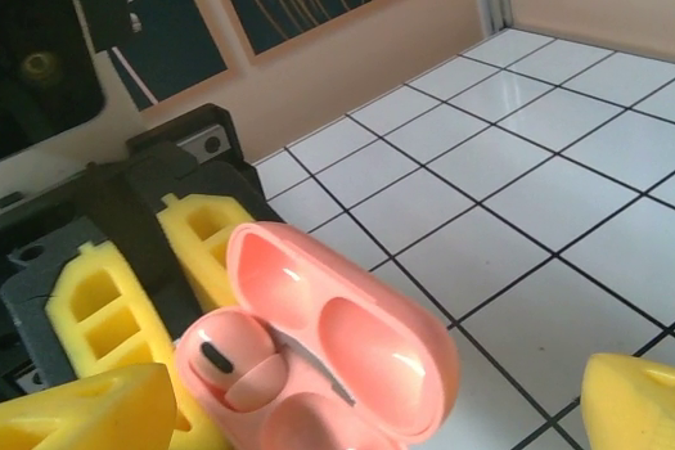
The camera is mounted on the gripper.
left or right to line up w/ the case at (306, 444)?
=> left
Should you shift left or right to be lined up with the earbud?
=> left
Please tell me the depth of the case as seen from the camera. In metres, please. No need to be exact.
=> 0.10
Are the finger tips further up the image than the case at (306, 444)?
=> yes
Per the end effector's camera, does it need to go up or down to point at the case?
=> down
